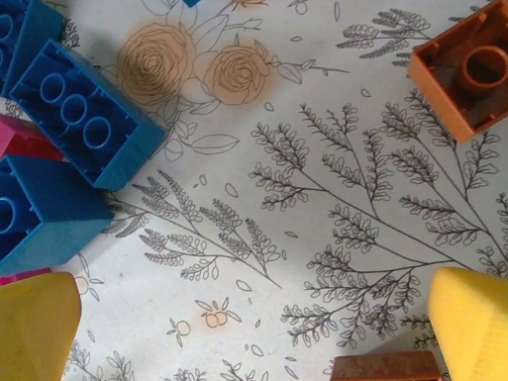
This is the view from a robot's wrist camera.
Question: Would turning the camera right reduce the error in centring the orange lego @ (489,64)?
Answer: Yes

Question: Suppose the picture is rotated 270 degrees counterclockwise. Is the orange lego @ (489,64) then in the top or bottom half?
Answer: Bottom

